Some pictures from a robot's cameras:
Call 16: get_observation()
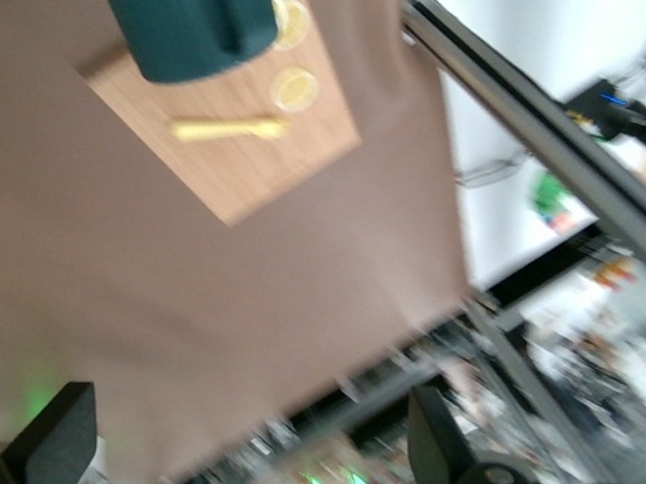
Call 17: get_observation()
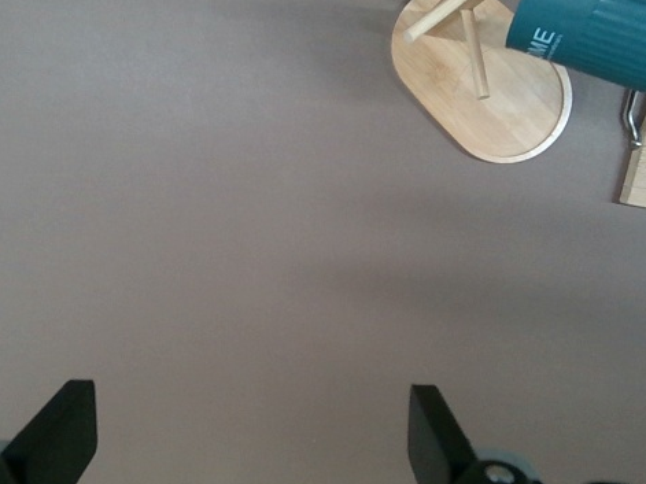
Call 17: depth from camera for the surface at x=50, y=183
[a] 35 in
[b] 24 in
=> [b]
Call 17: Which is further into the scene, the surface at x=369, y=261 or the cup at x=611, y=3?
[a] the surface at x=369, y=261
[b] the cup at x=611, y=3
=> [a]
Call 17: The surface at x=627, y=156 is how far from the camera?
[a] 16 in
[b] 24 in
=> [b]
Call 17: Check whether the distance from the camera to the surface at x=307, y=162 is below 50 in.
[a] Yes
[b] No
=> [a]
